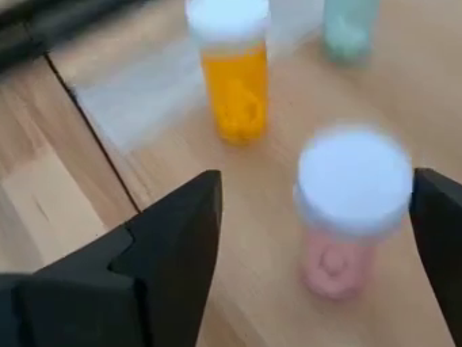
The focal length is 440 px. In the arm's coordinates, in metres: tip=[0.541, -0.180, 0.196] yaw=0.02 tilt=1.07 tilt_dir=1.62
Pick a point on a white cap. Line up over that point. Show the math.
White cap: at (354, 191)
Where the gripper would land: (320, 188)
Error right in the picture ≈ 0.007 m
Error up in the picture ≈ -0.006 m
Picture right, in the arm's axes = (cos(yaw), sin(yaw)) = (cos(0.02), sin(0.02)) = (1.000, 0.020)
Picture up, in the arm's axes = (-sin(yaw), cos(yaw)) = (-0.020, 1.000)
Move = error right * picture right + error up * picture up = 0.007 * (1.000, 0.020) + (-0.006) * (-0.020, 1.000) = (0.007, -0.006) m
Target = tip + move = (0.541, -0.180) + (0.007, -0.006) = (0.548, -0.186) m
Length of the move = sqrt(0.007^2 + (-0.006)^2) = 0.009 m
Lined up to begin with (within 0.02 m)? 0.009 < 0.02, so yes
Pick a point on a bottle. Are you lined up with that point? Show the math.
Bottle: at (226, 10)
Where the gripper would land: (320, 188)
Error right in the picture ≈ -0.026 m
Error up in the picture ≈ 0.057 m
Picture right, in the arm's axes = (cos(yaw), sin(yaw)) = (cos(0.02), sin(0.02)) = (1.000, 0.020)
Picture up, in the arm's axes = (-sin(yaw), cos(yaw)) = (-0.020, 1.000)
Move = error right * picture right + error up * picture up = -0.026 * (1.000, 0.020) + 0.057 * (-0.020, 1.000) = (-0.027, 0.056) m
Target = tip + move = (0.541, -0.180) + (-0.027, 0.056) = (0.514, -0.124) m
Length of the move = sqrt((-0.027)^2 + 0.056^2) = 0.062 m
Lined up (within 0.02 m)? 0.062 >= 0.02, so no
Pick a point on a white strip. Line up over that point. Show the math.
White strip: at (152, 92)
Where the gripper would land: (320, 188)
Error right in the picture ≈ -0.069 m
Error up in the picture ≈ 0.078 m
Picture right, in the arm's axes = (cos(yaw), sin(yaw)) = (cos(0.02), sin(0.02)) = (1.000, 0.020)
Picture up, in the arm's axes = (-sin(yaw), cos(yaw)) = (-0.020, 1.000)
Move = error right * picture right + error up * picture up = -0.069 * (1.000, 0.020) + 0.078 * (-0.020, 1.000) = (-0.071, 0.077) m
Target = tip + move = (0.541, -0.180) + (-0.071, 0.077) = (0.470, -0.103) m
Length of the move = sqrt((-0.071)^2 + 0.077^2) = 0.105 m
Lined up to begin with (within 0.02 m)? 0.105 >= 0.02, so no
